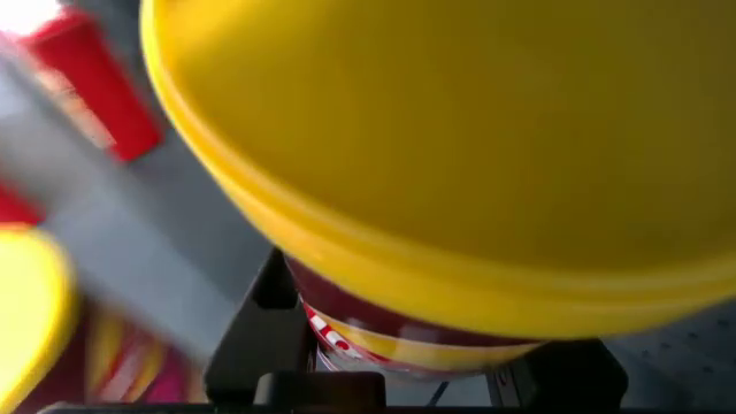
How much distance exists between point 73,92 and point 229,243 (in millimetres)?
185

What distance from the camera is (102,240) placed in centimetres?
39.2

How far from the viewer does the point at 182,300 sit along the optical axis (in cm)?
34.8

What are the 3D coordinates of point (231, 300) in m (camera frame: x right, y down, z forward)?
(-0.124, 0.086, 0.346)

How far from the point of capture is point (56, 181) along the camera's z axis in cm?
43.8

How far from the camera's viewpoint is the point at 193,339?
0.324 metres

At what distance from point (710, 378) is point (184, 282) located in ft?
1.305

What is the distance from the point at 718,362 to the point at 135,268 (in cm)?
45.3

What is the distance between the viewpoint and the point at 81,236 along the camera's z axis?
0.397m

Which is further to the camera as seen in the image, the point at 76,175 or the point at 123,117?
the point at 76,175

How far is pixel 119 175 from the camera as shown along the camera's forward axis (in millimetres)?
449

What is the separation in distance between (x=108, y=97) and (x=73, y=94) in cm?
2.5

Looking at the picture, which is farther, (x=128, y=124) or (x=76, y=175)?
(x=76, y=175)

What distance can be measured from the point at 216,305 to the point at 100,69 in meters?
0.224

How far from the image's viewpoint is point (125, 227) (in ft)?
1.321

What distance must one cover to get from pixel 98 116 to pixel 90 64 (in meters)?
0.050

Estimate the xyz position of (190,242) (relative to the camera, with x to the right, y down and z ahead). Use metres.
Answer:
(-0.183, 0.036, 0.389)

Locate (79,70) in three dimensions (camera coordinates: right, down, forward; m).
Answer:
(-0.229, -0.110, 0.296)

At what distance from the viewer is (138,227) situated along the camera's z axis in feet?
1.320

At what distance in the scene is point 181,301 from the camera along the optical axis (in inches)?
13.67
